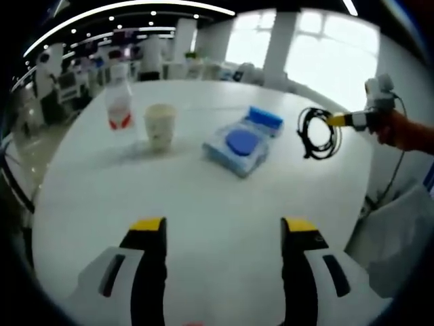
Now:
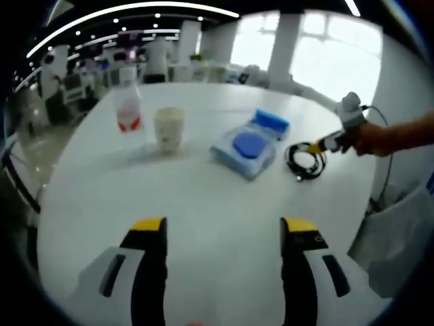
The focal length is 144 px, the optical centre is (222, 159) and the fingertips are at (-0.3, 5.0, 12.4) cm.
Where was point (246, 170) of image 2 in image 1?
[238, 168]
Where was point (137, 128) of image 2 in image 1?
[127, 126]
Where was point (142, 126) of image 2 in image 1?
[133, 124]
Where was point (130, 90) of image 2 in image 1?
[122, 88]
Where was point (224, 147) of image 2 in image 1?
[216, 144]
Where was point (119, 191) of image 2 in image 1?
[111, 189]
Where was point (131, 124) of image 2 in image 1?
[122, 122]
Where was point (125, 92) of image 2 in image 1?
[117, 90]
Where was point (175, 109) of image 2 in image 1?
[165, 106]
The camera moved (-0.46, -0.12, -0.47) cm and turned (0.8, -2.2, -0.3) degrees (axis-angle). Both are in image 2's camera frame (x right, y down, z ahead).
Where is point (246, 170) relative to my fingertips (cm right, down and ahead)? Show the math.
In image 1: (238, 168)
Lens distortion: small
Without the rotation = (238, 168) rotated by (-0.8, 2.2, 0.3) degrees = (244, 170)
Shift in x = 244 − 246 = -2 px, too small to triangulate
Depth by eye ≈ 26.8 cm
Right of the camera = (x − centre x) × depth ÷ focal length = (246 − 222) × 26.8 ÷ 144 = 4.5 cm
Down from the camera = (y − centre y) × depth ÷ focal length = (170 − 159) × 26.8 ÷ 144 = 2.0 cm
Offset = (right, down, depth) − fingertips = (4.5, 2.0, 26.8) − (-0.3, 5.0, 12.4) = (4.8, -3.0, 14.4) cm
Between the fingers? no
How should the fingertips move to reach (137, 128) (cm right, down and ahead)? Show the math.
In image 1: (127, 126)
Lens distortion: too large to triangulate
Depth by eye ≈ 22.1 cm
Right of the camera ≈ -15.2 cm
Down from the camera ≈ -5.5 cm
Offset = (right, down, depth) − fingertips = (-15.2, -5.5, 22.1) − (-0.3, 5.0, 12.4) = (-14.9, -10.5, 9.7) cm
Between the fingers? no
